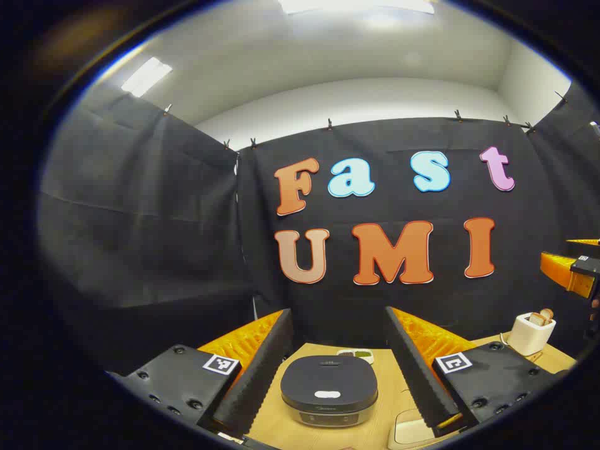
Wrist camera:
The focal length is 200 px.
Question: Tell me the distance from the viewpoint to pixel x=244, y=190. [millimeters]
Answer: 1272 millimeters.

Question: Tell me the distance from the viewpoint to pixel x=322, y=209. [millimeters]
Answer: 1000 millimeters.

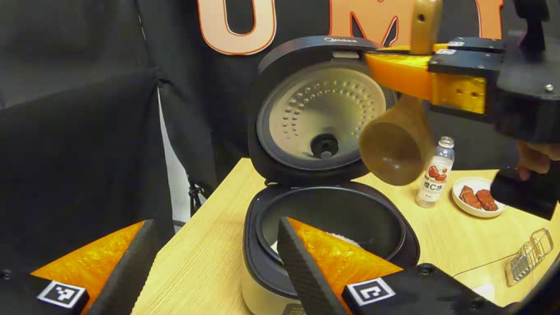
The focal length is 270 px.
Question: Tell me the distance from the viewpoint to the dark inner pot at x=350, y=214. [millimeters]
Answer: 431 millimeters.

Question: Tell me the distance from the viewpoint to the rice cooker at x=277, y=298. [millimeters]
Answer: 255 millimeters.

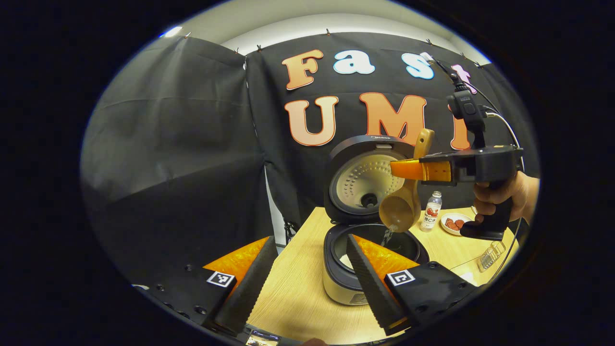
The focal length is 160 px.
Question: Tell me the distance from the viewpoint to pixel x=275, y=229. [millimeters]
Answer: 1245 millimeters.

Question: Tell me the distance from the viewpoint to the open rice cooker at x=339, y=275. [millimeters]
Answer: 222 millimeters.

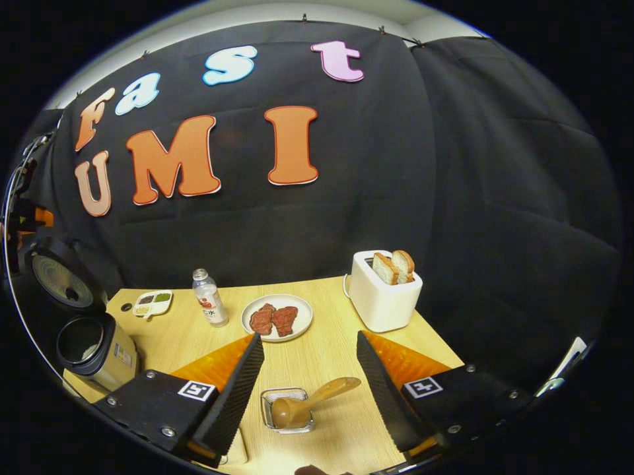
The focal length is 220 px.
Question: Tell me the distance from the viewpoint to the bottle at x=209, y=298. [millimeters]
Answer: 461 millimeters.

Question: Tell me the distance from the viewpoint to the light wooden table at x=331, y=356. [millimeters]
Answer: 406 millimeters.

